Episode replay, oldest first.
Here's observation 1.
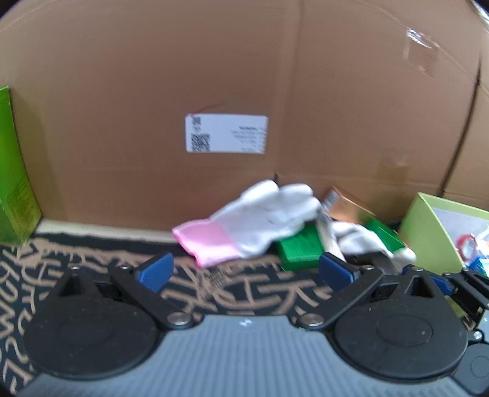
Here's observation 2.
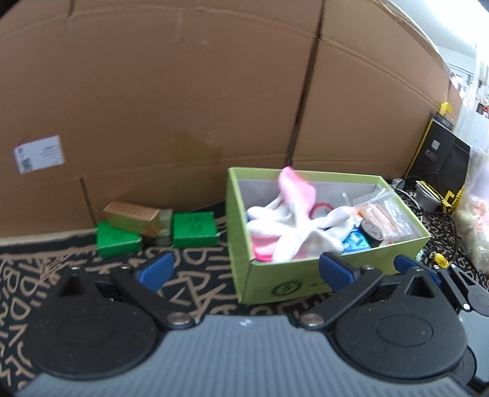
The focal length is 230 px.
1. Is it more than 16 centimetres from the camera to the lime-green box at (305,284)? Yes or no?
yes
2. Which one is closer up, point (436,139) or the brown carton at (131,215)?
the brown carton at (131,215)
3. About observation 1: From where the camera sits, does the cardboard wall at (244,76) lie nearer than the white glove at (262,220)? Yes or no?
yes
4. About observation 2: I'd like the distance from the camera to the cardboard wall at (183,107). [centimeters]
about 26.7 centimetres
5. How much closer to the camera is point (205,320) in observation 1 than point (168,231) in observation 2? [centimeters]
22.8 centimetres
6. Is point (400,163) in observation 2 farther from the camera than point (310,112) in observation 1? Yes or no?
yes
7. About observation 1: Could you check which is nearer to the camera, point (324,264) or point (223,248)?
point (324,264)
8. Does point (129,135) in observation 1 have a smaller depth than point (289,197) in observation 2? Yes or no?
yes
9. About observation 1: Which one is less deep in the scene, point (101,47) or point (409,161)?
point (101,47)
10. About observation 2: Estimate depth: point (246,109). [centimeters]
about 31.0 centimetres
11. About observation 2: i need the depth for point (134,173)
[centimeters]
about 28.1 centimetres
